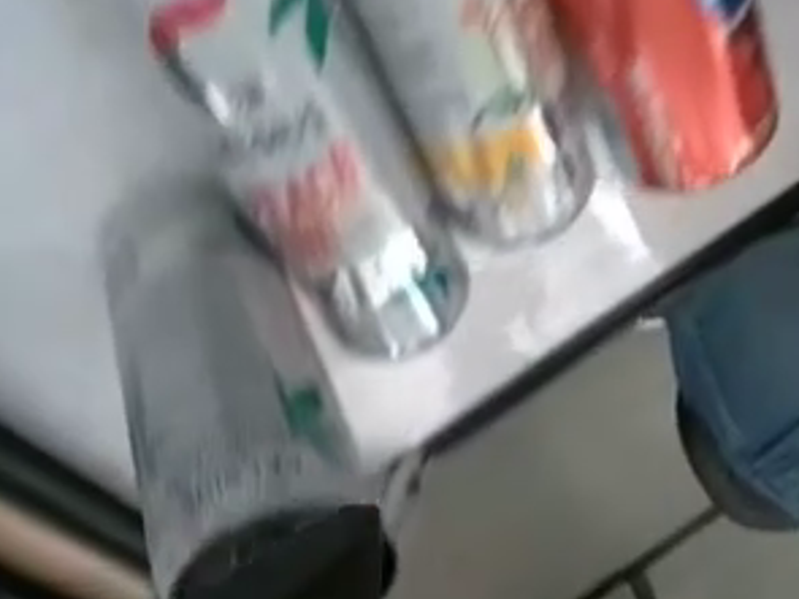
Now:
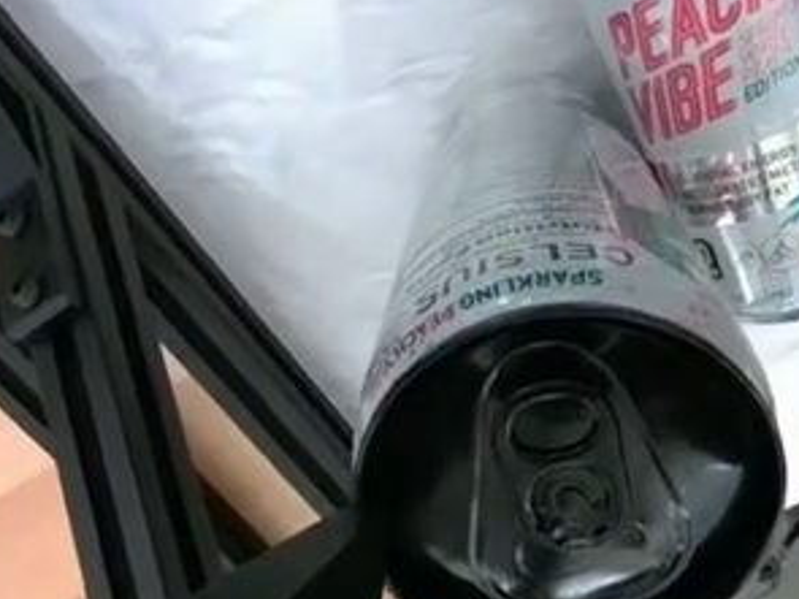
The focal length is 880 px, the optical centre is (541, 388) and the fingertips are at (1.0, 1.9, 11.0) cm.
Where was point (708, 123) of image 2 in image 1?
[323, 254]
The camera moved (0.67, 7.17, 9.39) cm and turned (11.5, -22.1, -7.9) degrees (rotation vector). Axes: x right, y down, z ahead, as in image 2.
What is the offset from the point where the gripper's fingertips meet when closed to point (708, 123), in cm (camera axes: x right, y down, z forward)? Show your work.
Same point in image 1: (323, 254)
Lens distortion: small
Without the rotation = (323, 254) rotated by (-11.5, 22.1, 7.9) degrees = (676, 430)
Disparity in y = 430 − 123 = 307 px
Pixels from centre = 430 − 388 = 42 px
Depth = (focal length × move down − pixels from centre × move ahead) ÷ disparity = (880 × 7.17 − 42 × 9.39) ÷ 307 = (6309.6 − 394.38) ÷ 307 = 5915.22 ÷ 307 = 19.3 cm
Right of the camera = (x − centre x) × depth ÷ focal length = (708 − 541) × 19.3 ÷ 880 = 3.7 cm
Down from the camera = (y − centre y) × depth ÷ focal length = (123 − 388) × 19.3 ÷ 880 = -5.8 cm
From the fingertips = (right, down, depth) − fingertips = (3.7, -5.8, 19.3) − (1.0, 1.9, 11.0) = (2.7, -7.7, 8.3) cm
Would closing now pinch that exact spot? no
